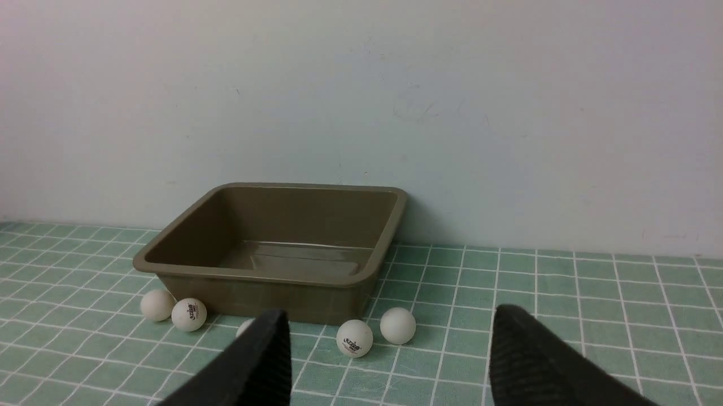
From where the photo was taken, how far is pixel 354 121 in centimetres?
69.5

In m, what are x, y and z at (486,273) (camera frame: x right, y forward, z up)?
(0.152, 0.683, -0.082)

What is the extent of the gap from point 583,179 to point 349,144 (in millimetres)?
311

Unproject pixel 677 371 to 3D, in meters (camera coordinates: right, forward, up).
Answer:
(0.303, 0.511, -0.159)

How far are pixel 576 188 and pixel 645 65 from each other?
6.55 inches

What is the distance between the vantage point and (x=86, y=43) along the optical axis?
73.6 centimetres

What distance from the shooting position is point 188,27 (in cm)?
68.5

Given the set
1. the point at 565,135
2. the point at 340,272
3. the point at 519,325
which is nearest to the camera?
the point at 519,325

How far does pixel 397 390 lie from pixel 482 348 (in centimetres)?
10.7

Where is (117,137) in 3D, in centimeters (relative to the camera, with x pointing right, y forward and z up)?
(-40.1, 81.0, 11.8)

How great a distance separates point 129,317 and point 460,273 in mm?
441

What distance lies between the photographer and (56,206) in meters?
0.93

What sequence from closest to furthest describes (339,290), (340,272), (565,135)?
(339,290)
(565,135)
(340,272)

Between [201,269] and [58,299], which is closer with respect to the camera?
[201,269]

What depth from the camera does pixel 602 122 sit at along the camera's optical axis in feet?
2.02

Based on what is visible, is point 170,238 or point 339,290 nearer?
point 339,290

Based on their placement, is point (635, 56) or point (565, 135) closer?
point (635, 56)

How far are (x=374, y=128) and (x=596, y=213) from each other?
12.37 inches

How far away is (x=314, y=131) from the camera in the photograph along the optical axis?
71.7 centimetres

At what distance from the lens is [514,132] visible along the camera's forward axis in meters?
0.65

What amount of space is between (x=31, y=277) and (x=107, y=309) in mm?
192

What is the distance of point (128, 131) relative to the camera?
2.621ft

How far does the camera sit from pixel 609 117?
24.01 inches
